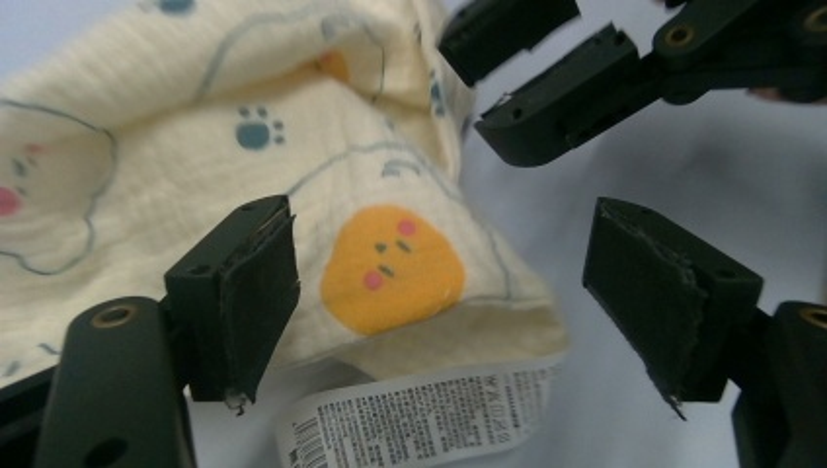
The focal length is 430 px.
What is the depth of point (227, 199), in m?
0.123
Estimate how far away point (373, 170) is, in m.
0.122
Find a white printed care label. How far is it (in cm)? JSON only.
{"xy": [430, 420], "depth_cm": 13.7}
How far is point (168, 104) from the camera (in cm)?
12.5
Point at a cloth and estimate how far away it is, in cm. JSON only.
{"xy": [219, 102], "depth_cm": 13.0}
